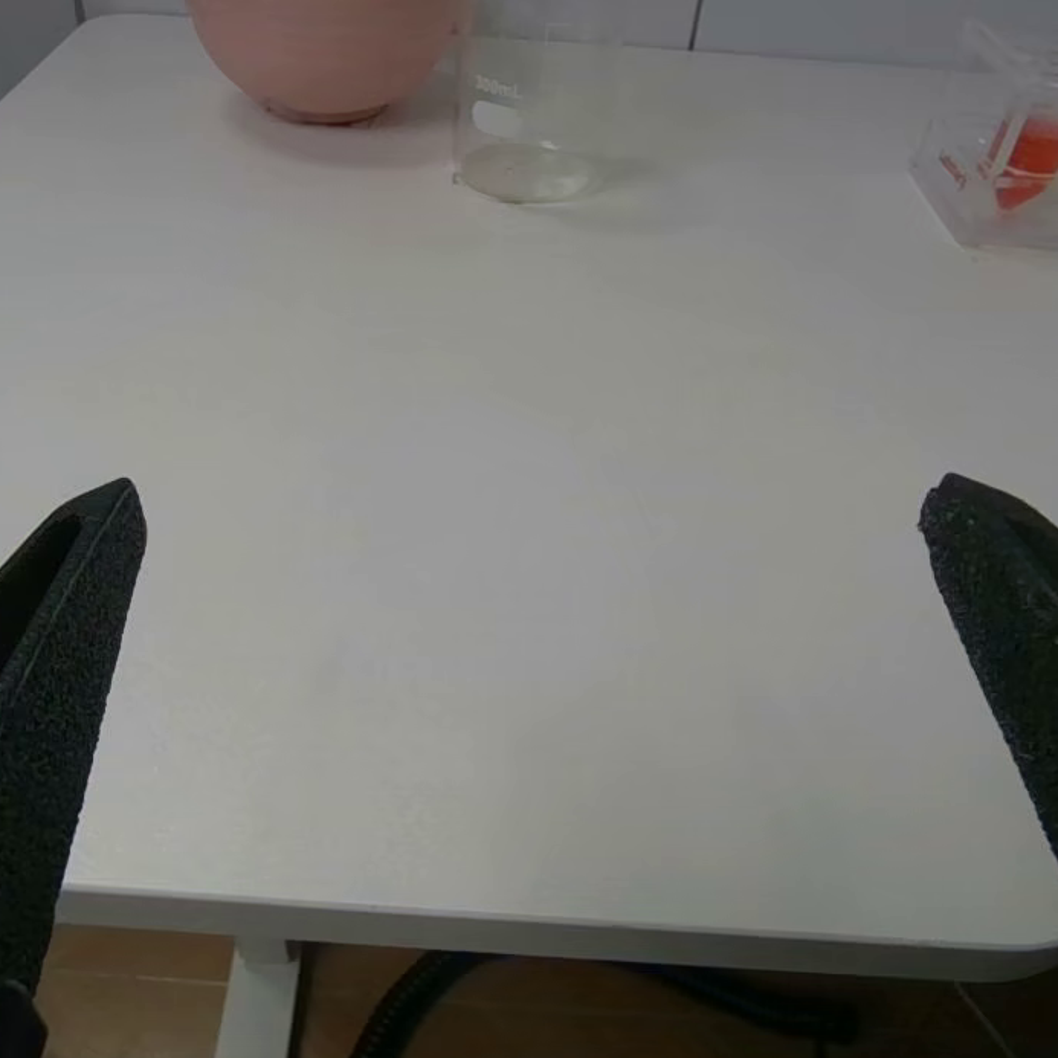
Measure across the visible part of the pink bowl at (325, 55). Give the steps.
Real span ≈ 11.4 cm
Edge pixels: (212, 60), (437, 60)
Apparent span = 437 - 212 = 225 px
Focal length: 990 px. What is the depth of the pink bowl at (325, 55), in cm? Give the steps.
Depth = focal length × real span / apparent span = 990 × 11.4 / 225 = 50.2 cm
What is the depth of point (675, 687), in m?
0.26
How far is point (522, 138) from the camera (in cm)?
44.9
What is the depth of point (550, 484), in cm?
32.1
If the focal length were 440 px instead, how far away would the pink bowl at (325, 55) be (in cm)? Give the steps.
Depth = focal length × real span / apparent span = 440 × 11.4 / 225 = 22.3 cm
